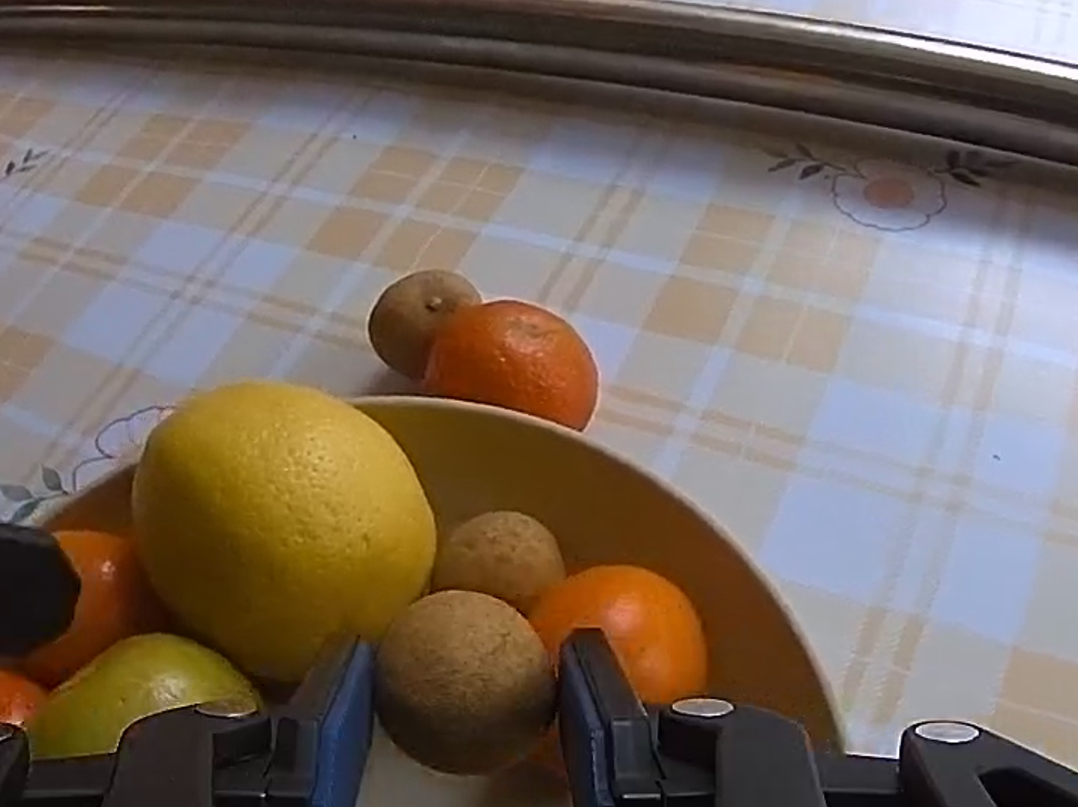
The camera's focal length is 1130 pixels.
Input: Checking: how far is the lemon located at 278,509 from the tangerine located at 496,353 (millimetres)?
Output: 66 millimetres.
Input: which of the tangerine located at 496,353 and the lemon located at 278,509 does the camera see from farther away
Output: The tangerine.
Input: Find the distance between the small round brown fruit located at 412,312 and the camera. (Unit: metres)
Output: 0.258 metres.
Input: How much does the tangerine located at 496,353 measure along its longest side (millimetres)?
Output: 36 millimetres.
